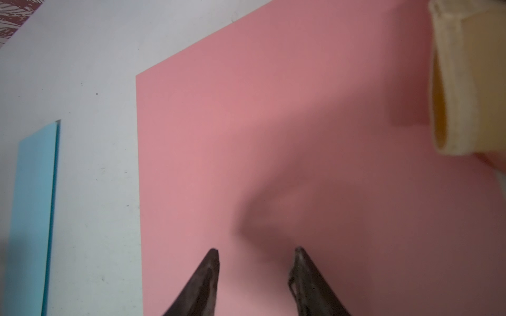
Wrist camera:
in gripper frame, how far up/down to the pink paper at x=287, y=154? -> Up by 1.6 inches.
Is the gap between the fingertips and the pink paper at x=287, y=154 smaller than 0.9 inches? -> No.
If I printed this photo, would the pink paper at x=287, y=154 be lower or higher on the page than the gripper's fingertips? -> Higher.
